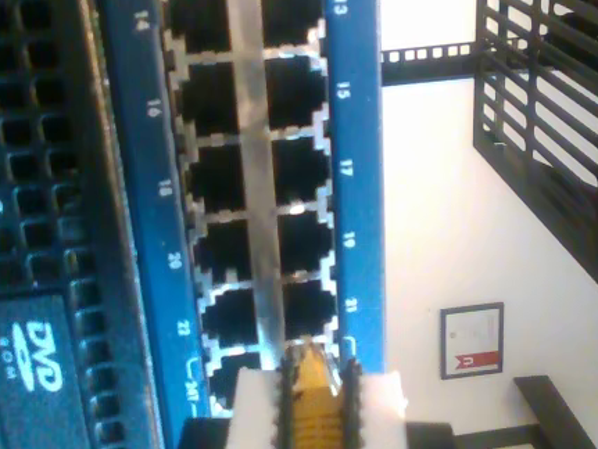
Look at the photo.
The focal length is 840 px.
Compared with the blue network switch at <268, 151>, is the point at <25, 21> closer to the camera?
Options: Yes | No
Yes
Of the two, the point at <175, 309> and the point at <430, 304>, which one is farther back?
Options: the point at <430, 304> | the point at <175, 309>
the point at <430, 304>
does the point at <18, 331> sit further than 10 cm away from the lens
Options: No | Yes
Yes
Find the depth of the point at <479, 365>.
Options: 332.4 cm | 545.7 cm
332.4 cm
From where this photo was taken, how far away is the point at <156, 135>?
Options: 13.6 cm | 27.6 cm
13.6 cm
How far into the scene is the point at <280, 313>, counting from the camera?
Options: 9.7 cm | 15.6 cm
15.6 cm
